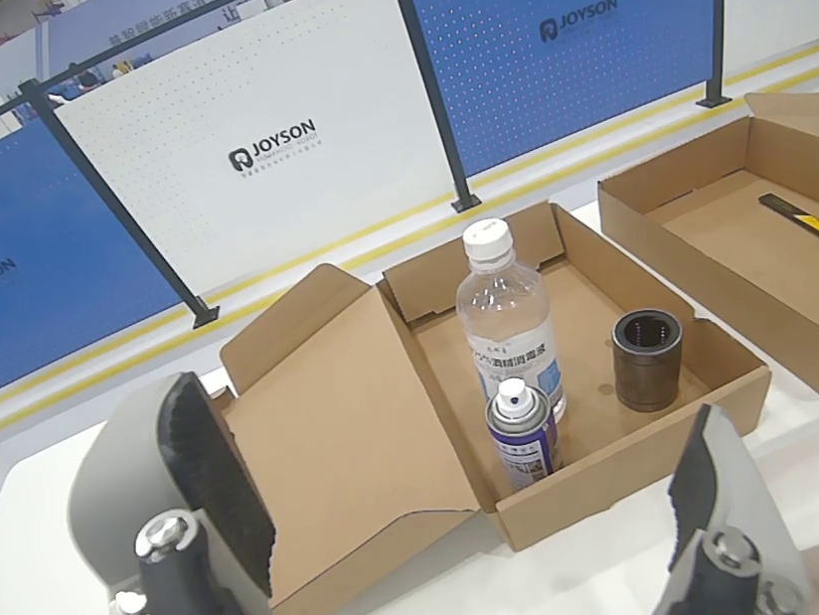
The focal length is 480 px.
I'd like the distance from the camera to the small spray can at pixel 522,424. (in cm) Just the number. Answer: 30.3
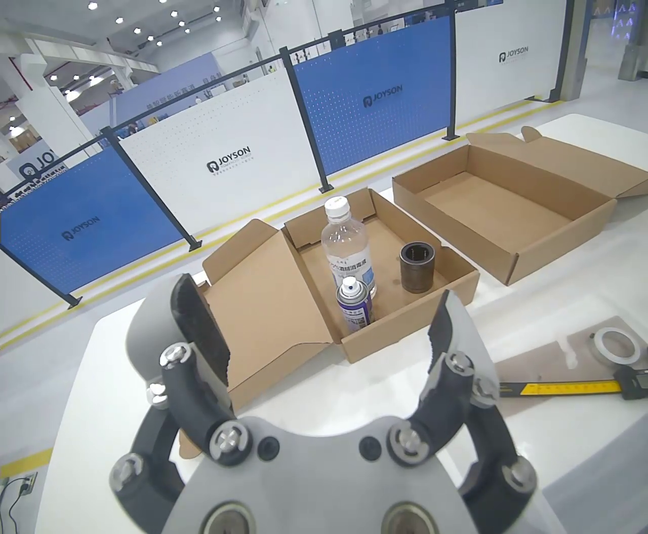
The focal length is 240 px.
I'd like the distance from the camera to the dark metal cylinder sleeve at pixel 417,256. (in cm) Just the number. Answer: 38.2
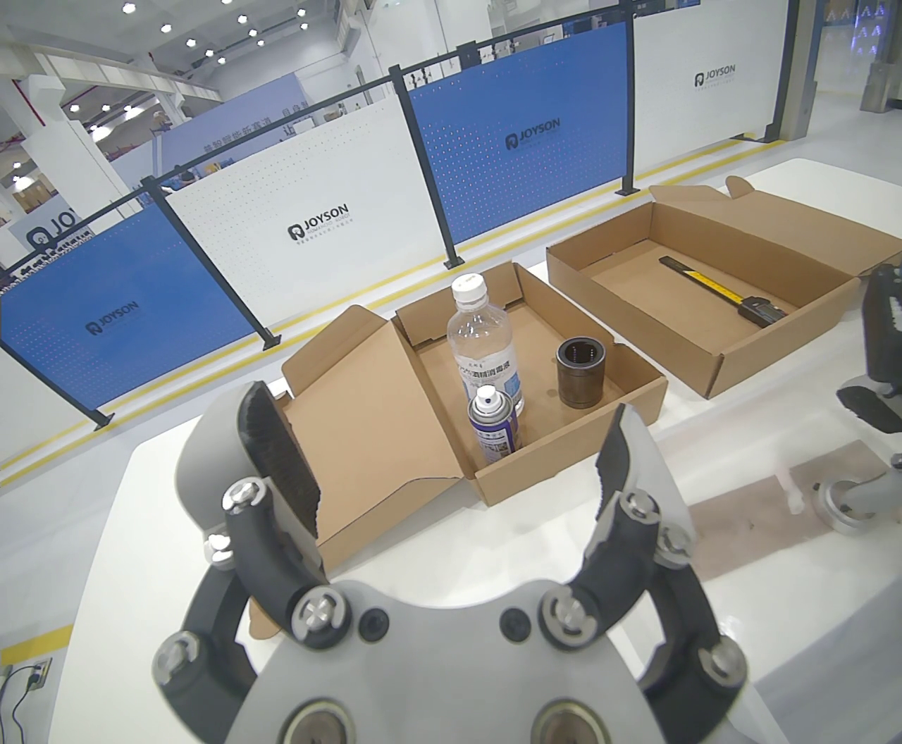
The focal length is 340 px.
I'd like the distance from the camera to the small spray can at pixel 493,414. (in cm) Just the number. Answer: 30.3
